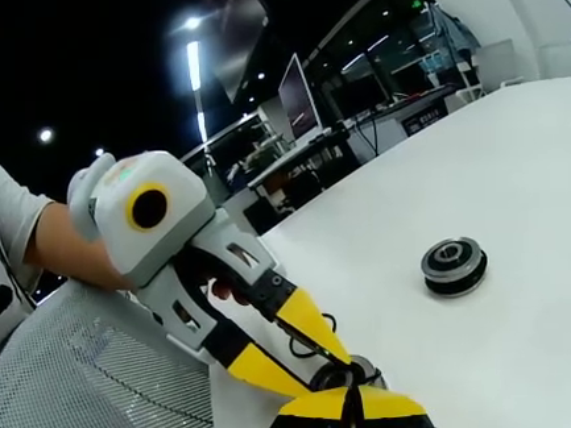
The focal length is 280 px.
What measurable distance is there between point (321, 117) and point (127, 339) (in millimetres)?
666

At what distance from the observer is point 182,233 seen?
0.173 m

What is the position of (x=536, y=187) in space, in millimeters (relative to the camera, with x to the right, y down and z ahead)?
(219, -35, 176)

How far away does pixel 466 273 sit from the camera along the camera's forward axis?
13.5 centimetres

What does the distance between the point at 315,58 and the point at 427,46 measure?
2202mm

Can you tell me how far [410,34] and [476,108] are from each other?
3.372m

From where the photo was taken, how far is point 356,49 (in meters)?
3.810

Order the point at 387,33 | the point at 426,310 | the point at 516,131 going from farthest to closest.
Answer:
1. the point at 387,33
2. the point at 516,131
3. the point at 426,310

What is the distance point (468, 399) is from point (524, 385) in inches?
1.06

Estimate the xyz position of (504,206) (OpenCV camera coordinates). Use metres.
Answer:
(0.184, -0.014, 0.186)

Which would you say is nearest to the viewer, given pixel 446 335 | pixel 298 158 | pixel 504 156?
pixel 446 335

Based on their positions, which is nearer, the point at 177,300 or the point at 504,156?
the point at 177,300

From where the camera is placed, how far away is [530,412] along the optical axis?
0.180 feet

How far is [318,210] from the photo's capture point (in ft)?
1.695

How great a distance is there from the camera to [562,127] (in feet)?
0.770

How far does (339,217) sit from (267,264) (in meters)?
0.262

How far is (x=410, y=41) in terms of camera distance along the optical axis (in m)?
3.011

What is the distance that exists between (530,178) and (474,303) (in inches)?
6.66

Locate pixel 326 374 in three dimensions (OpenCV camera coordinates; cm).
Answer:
(1.9, 8.4, 12.8)

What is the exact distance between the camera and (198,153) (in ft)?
16.789

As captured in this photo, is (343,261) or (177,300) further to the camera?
(343,261)

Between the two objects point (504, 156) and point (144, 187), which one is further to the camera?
point (504, 156)

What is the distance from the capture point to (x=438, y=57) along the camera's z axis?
6.503 feet
